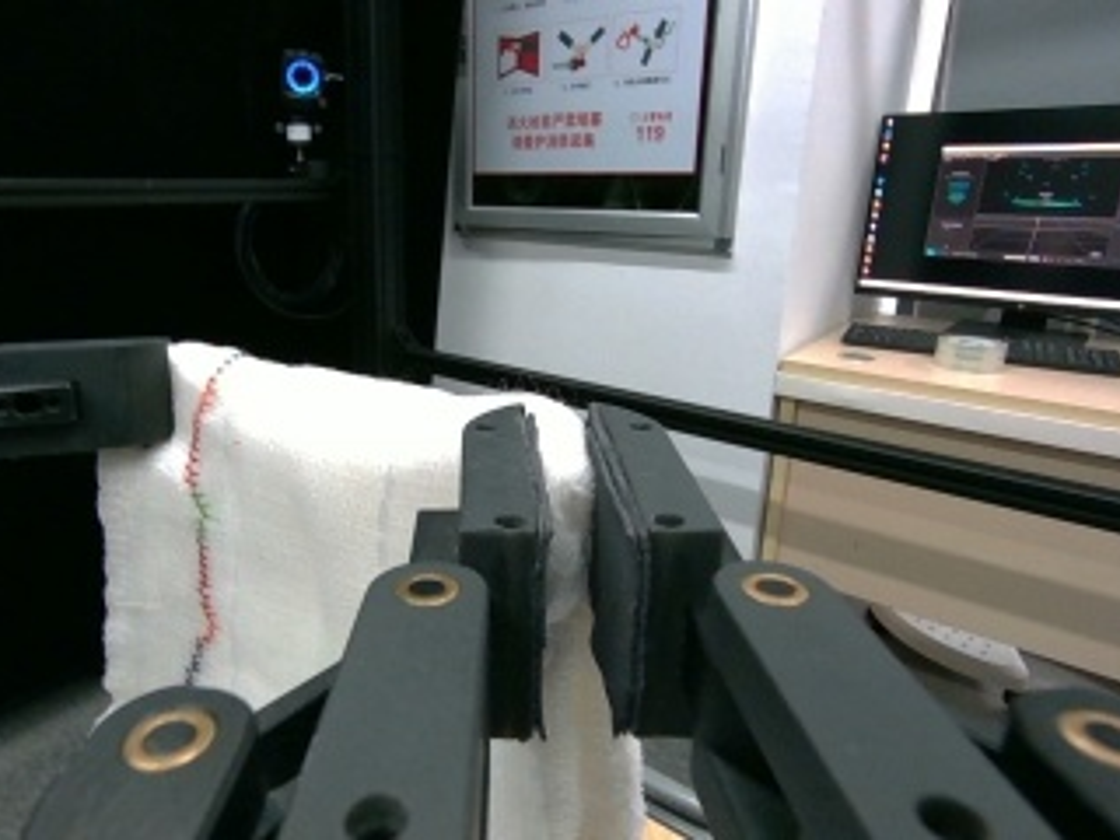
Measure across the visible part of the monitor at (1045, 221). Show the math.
Real size ≈ 37.1 cm
Opposite edges: (1042, 111), (1048, 318)
Size in pixels = √((1048 - 1042)² + (318 - 111)²) = 207 px
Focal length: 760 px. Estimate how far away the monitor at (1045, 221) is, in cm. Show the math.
Distance = focal length × real size / size in pixels = 760 × 37.1 / 207 = 136.2 cm
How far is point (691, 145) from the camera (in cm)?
130.8
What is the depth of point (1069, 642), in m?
1.180
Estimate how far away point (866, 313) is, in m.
1.641
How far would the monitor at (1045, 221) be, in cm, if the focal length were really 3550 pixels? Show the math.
Distance = focal length × real size / size in pixels = 3550 × 37.1 / 207 = 636.3 cm
